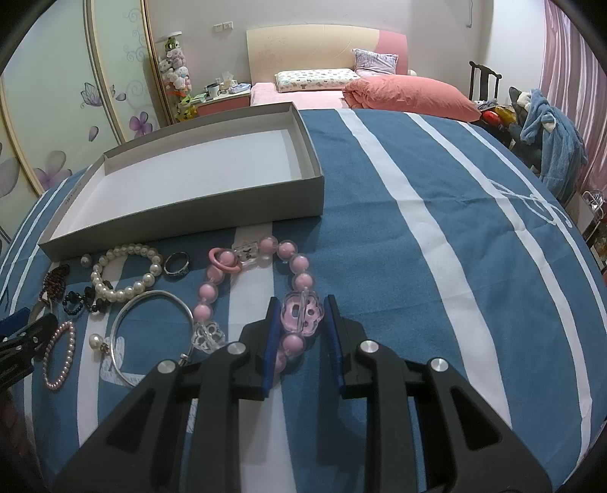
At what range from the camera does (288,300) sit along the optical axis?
0.410 ft

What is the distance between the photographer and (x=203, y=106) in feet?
5.00

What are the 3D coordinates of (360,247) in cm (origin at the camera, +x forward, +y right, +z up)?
(15.4, 3.9, 0.0)

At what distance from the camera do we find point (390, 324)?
0.12 m

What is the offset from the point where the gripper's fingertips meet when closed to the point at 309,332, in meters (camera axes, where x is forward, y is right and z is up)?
(-0.016, 0.002, -0.007)

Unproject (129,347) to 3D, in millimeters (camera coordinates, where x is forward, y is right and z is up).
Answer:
(110, -112, -65)

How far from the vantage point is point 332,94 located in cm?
134.8

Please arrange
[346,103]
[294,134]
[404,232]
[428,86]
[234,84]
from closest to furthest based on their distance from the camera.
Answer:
1. [404,232]
2. [294,134]
3. [428,86]
4. [346,103]
5. [234,84]

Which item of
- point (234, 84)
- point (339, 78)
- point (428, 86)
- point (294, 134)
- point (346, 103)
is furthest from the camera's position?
point (234, 84)

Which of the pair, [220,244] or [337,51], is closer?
[220,244]

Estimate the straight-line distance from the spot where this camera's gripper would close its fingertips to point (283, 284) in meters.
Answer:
0.02

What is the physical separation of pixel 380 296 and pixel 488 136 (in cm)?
45.7

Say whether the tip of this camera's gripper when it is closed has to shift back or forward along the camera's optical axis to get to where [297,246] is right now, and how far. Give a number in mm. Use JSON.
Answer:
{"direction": "forward", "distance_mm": 27}

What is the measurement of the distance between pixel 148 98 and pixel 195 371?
2.24 meters

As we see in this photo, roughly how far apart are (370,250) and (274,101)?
1.49m

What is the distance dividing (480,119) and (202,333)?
234.2cm

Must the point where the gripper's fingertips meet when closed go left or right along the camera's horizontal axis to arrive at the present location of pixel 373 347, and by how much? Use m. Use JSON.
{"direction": "right", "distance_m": 0.024}

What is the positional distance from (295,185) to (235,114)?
0.696 ft

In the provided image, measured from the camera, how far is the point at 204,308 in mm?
121

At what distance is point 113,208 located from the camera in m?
0.20

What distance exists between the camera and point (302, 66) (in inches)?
62.42

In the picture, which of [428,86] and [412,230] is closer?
[412,230]

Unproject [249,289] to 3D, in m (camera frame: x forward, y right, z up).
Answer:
(0.138, -0.032, -0.025)

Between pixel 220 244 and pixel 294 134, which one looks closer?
pixel 220 244

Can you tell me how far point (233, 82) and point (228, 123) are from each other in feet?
6.11

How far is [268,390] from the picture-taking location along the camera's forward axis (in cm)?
6.6

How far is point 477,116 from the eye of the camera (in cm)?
85.3
